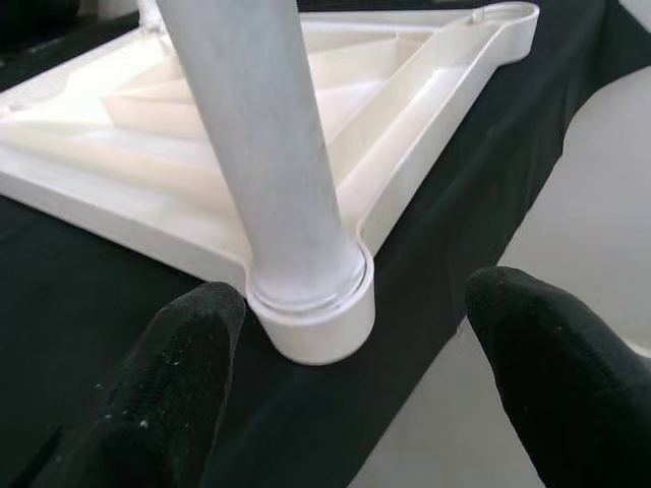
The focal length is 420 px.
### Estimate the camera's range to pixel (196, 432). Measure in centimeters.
roughly 7.1 cm

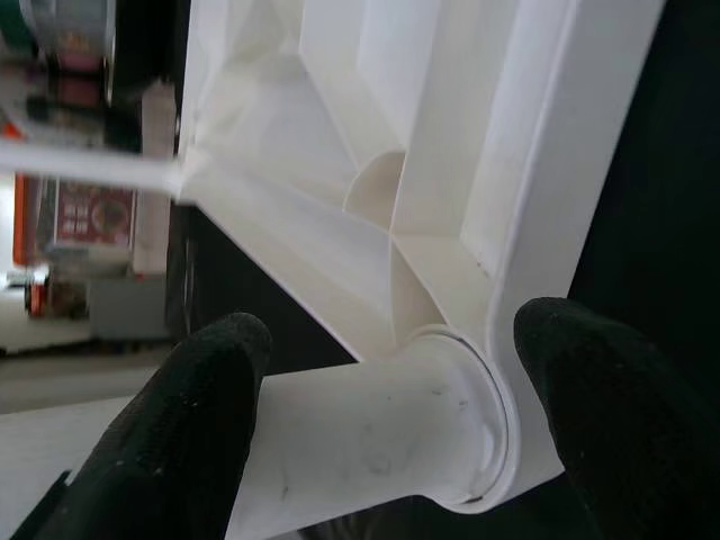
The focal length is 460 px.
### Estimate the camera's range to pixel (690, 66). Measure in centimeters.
roughly 11.7 cm

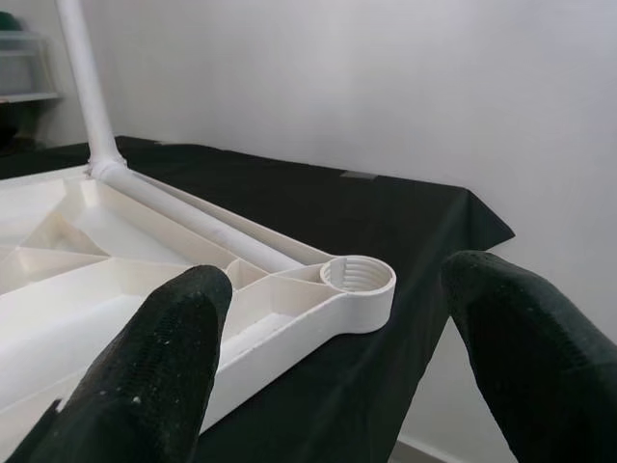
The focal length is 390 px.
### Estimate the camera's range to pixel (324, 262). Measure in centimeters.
roughly 32.9 cm

